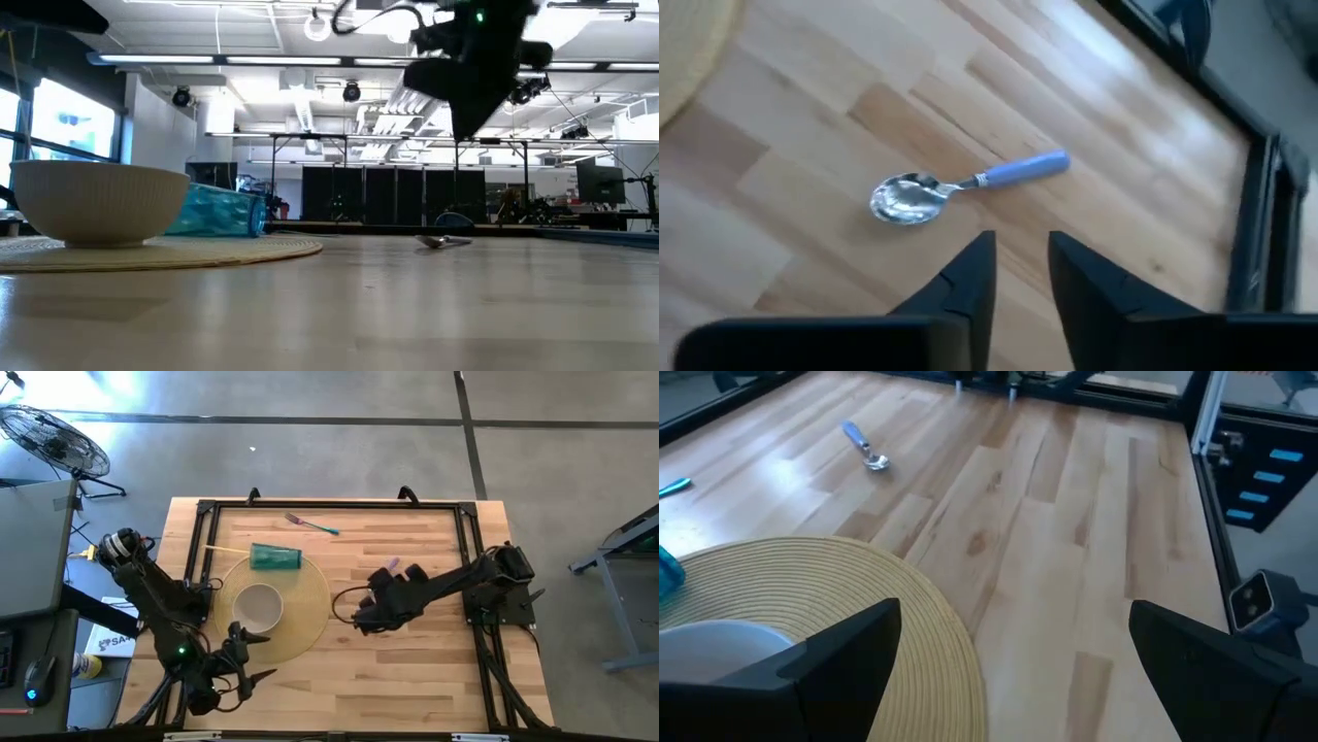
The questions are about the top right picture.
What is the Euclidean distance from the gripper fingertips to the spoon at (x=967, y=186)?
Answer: 0.143 m
